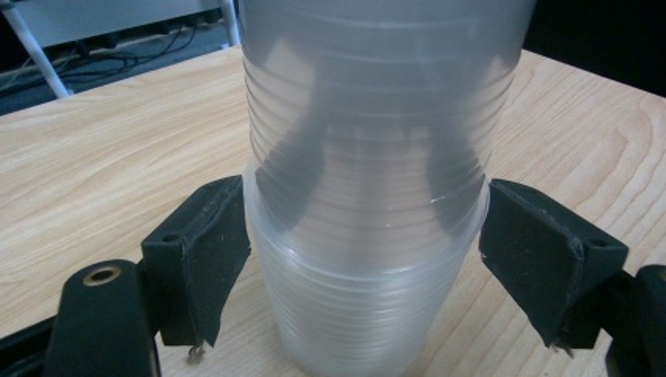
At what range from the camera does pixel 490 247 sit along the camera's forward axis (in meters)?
0.095

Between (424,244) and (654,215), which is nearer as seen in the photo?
(424,244)

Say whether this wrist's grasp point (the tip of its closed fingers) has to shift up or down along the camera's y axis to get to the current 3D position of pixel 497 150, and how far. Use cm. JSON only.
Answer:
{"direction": "up", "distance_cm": 3.7}

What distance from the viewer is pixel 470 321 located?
16.4cm

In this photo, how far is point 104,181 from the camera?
23.1cm

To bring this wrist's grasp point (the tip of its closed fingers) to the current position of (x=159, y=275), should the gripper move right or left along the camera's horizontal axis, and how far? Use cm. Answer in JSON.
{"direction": "left", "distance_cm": 4.2}

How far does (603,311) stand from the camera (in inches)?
2.64

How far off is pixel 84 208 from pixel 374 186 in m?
0.227

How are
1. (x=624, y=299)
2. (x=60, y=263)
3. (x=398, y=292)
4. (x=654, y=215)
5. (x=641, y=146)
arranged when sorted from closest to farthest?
(x=624, y=299), (x=398, y=292), (x=60, y=263), (x=654, y=215), (x=641, y=146)

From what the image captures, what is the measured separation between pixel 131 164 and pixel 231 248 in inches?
7.87

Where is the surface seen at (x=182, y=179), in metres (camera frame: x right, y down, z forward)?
(-0.102, -0.006, 0.232)

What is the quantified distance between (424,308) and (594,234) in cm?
5.2

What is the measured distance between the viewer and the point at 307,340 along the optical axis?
101 millimetres

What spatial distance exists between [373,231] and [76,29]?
5.384 ft

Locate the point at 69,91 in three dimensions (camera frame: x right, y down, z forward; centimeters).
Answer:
(-110.3, -40.7, 141.7)

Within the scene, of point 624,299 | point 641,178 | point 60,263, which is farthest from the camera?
point 641,178

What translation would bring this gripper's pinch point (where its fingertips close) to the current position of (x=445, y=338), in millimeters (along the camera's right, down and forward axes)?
(43, 62, 45)

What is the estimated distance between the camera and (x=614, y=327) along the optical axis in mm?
65

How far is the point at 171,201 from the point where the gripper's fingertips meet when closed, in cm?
15.4

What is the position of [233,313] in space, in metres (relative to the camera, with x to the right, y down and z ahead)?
(-0.049, 0.061, 0.166)

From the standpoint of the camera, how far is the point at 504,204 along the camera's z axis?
0.289 ft

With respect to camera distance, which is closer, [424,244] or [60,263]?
[424,244]

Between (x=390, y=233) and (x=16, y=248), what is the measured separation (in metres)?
0.231

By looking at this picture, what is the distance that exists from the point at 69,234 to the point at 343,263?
8.08 inches

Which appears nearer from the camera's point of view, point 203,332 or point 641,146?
point 203,332

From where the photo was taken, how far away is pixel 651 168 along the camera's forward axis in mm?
244

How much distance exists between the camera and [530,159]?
25.0 centimetres
